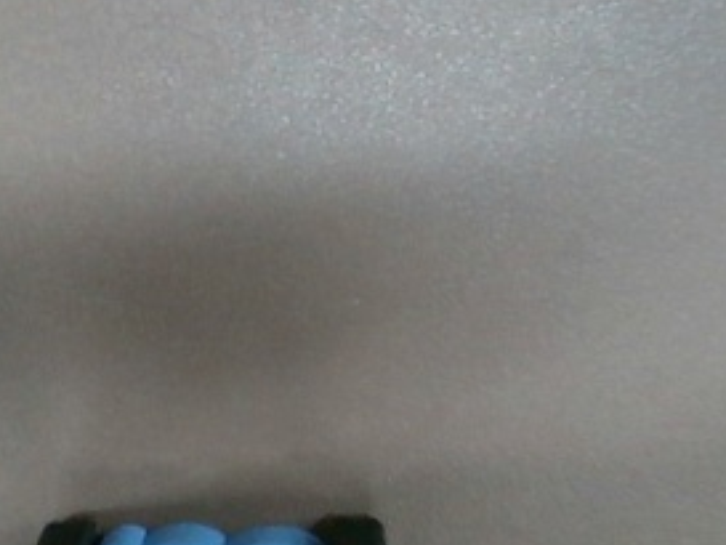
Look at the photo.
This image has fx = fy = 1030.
What is the depth value of the surface at (184, 41)?
Answer: 14.7 cm
I'd like the distance from the camera to the surface at (347, 317).
Answer: 15.4 cm
What depth does the camera see the surface at (243, 49) at?
Answer: 14.8 cm
What depth would a depth sensor at the camera report for the surface at (381, 352)?
Answer: 15.4 cm
Please determine how far apart the surface at (184, 41) and the surface at (408, 75) are.
Answer: 3.3 cm
